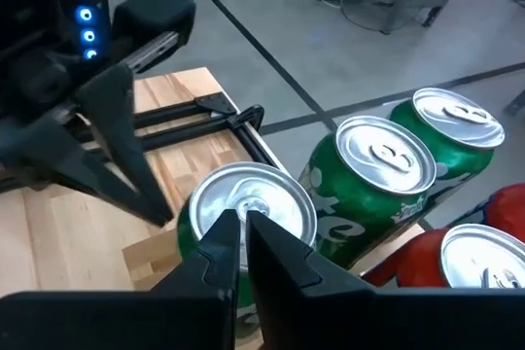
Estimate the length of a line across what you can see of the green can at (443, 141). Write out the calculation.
Physical span ≈ 5.9 cm
Edges: (411, 99), (470, 178)
Span in the image = √((470 − 411)² + (178 − 99)²) = 99 px
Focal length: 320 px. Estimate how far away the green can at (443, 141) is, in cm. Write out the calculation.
Distance = focal length × physical span / span in the image = 320 × 5.9 / 99 = 19.1 cm
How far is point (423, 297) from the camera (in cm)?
3.5
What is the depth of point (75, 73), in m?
0.15
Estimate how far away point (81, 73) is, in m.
0.16
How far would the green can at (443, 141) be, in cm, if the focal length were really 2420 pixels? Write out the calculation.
Distance = focal length × physical span / span in the image = 2420 × 5.9 / 99 = 144.2 cm
